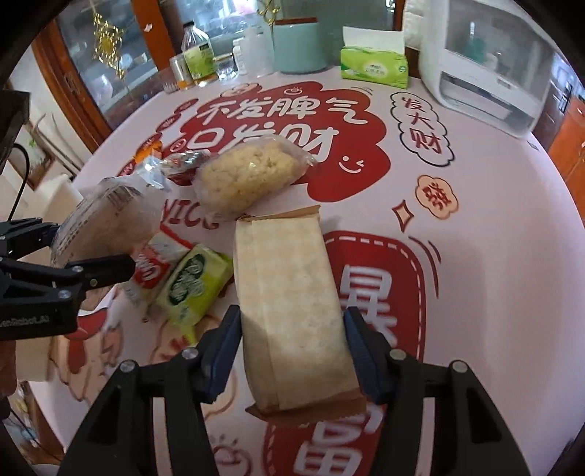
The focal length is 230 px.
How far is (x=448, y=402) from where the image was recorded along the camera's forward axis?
48 millimetres

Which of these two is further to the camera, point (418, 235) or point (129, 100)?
point (129, 100)

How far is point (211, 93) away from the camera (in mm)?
372

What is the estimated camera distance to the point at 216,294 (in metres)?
0.153

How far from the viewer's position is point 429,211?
174mm

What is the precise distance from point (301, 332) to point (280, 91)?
1.265ft

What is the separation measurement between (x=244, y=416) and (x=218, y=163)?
20.9 centimetres

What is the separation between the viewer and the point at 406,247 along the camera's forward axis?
0.532ft

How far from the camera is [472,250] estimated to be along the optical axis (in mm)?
151

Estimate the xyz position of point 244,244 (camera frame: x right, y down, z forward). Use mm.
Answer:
(-29, -4, 129)

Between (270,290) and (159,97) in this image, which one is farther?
(159,97)

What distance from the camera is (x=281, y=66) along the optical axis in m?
0.354

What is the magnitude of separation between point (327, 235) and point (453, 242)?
113mm

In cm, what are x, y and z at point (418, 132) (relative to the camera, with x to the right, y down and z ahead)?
(16.5, -15.8, 23.1)

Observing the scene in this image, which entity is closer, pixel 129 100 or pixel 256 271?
pixel 256 271

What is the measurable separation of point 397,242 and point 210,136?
277mm

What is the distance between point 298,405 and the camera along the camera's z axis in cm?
8.9

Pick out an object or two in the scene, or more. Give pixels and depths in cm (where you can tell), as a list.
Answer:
- green packet [193,282]: 15.1 cm
- white appliance [486,62]
- long pale wafer pack [288,278]: 12.0 cm
